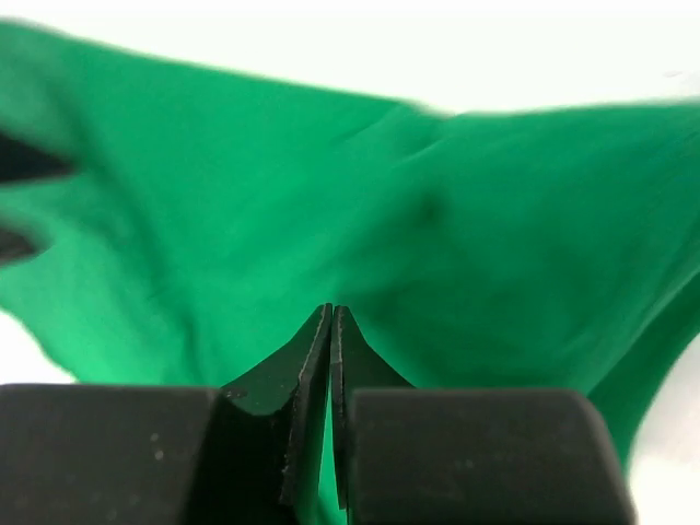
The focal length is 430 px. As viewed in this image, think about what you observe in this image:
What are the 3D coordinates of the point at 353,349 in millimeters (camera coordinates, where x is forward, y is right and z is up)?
(103, 1, -19)

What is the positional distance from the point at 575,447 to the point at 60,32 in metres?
0.301

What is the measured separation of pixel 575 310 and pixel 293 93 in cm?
11.4

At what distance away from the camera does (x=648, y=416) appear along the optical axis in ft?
0.365

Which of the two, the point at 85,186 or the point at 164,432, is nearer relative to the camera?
the point at 164,432

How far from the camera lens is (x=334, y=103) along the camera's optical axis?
14.1 cm

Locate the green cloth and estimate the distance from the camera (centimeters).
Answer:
(492, 218), 11.9 centimeters

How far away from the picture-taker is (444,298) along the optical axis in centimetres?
13.6

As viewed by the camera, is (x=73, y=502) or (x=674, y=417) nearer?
(x=73, y=502)

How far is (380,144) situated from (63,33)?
21.0cm

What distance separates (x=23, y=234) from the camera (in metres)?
0.203

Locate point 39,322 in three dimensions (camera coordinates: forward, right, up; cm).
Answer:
(40.6, -29.8, -5.1)

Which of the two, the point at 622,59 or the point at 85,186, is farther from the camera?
the point at 85,186

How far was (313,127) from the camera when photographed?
15.0 cm

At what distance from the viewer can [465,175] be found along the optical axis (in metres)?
0.119

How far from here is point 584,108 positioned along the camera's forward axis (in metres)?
0.100

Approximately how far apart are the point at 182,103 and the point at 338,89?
8.6cm

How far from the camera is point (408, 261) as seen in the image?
0.456ft
